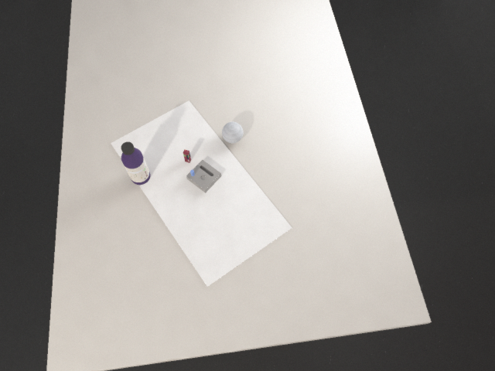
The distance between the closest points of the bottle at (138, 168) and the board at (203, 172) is 0.10 metres.
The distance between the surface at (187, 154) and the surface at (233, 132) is 0.14 metres.
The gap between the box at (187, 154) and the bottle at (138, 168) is 0.10 metres.
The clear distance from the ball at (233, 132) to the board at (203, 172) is 0.09 metres.
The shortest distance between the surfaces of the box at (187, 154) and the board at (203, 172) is 0.03 metres.
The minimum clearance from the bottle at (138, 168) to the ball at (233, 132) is 0.22 metres.
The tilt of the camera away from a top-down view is 26°.
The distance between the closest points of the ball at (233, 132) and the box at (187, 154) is 0.11 metres.
